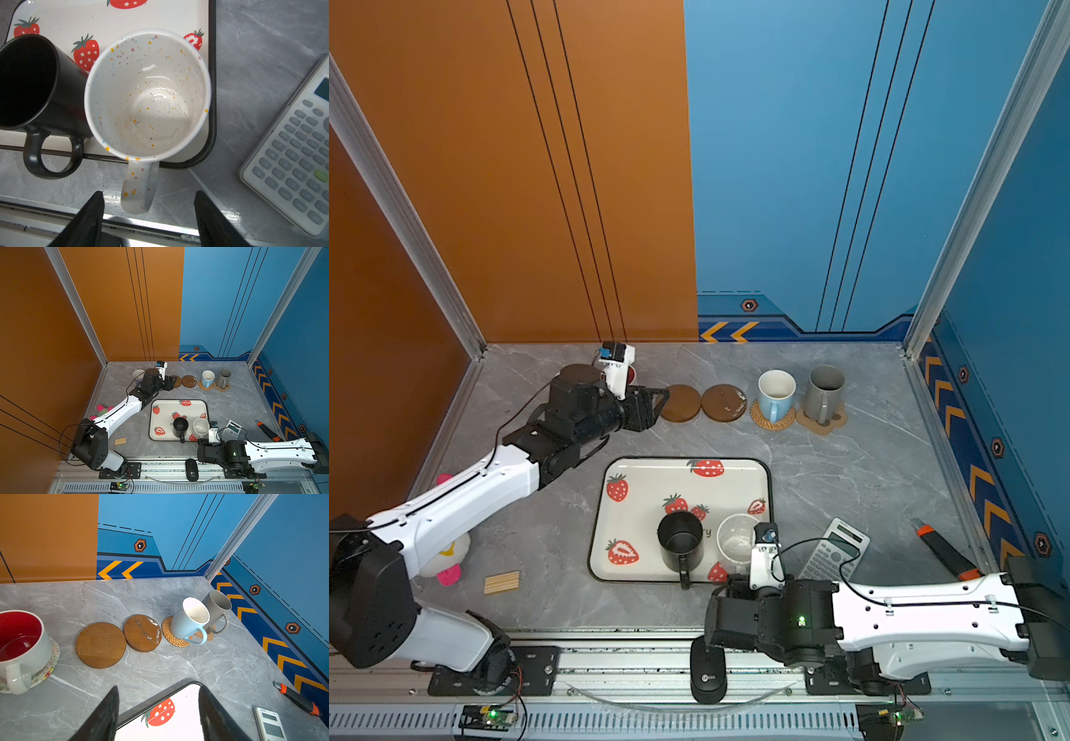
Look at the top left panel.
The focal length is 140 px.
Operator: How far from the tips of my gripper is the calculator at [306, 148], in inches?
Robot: 6.6 in.
